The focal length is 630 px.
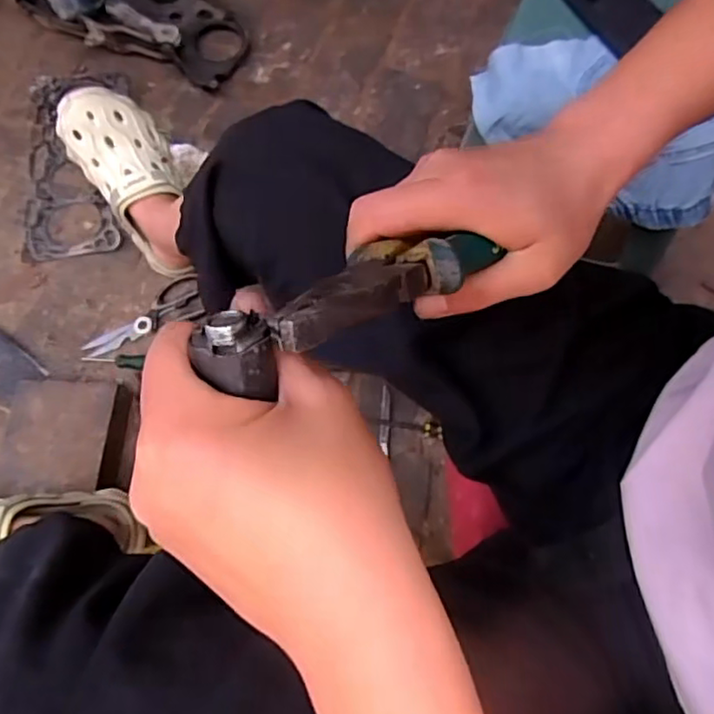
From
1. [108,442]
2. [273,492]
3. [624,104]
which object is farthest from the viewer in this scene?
[108,442]

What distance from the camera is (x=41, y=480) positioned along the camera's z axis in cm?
72.3

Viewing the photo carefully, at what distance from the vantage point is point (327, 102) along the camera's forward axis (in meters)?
0.966

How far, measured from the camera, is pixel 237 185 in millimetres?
417

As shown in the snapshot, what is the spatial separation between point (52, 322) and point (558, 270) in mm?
752

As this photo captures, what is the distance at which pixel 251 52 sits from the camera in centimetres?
99.1

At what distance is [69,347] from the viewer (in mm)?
832

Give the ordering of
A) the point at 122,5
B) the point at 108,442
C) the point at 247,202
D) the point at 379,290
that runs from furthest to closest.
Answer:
1. the point at 122,5
2. the point at 108,442
3. the point at 247,202
4. the point at 379,290

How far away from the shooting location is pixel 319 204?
0.405 meters

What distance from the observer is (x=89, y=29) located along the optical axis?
3.053ft

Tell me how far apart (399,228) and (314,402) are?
94 millimetres

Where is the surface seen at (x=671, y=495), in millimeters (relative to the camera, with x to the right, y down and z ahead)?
(167, 71, 343)

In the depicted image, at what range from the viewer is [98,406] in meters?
0.759

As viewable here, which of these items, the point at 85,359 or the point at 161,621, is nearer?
the point at 161,621

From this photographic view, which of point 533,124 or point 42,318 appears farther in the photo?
point 42,318

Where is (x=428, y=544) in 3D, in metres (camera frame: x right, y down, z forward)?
(0.084, 0.212, 0.768)

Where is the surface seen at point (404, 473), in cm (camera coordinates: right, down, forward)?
(5.9, 13.8, 79.7)

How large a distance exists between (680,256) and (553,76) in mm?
430

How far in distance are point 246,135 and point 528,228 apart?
0.233 meters

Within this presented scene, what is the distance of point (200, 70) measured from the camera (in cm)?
96.4

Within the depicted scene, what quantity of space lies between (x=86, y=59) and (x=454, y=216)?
959 mm

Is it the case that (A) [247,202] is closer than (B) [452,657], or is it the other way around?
(B) [452,657]

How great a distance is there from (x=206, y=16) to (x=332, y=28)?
0.698ft
